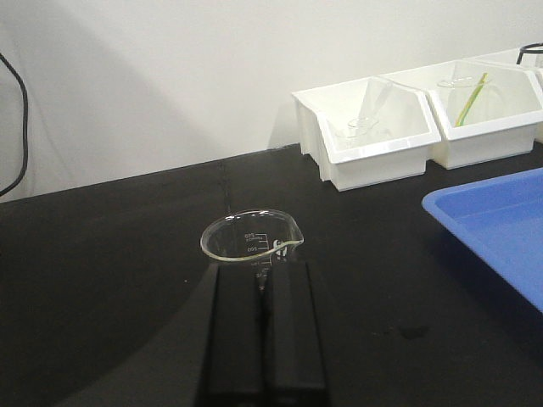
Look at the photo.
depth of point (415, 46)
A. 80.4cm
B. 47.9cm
A
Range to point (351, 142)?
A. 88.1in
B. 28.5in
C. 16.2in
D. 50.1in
B
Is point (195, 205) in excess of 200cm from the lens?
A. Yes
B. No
B
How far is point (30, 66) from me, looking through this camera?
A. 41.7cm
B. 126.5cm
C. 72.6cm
C
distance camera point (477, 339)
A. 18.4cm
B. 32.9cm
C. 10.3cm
B
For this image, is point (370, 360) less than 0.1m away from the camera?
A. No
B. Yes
B
